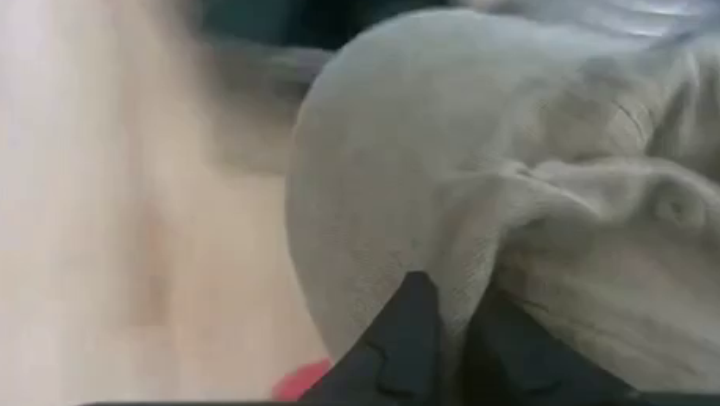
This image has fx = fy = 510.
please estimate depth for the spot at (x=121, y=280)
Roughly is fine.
Maybe 25 centimeters.
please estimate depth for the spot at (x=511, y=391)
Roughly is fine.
Maybe 6 centimeters.
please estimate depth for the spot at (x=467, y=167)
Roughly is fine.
Maybe 10 centimeters.
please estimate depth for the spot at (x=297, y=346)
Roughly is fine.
Maybe 25 centimeters.
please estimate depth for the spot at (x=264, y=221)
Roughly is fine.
Maybe 27 centimeters.
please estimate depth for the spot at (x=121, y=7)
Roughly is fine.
Maybe 32 centimeters.
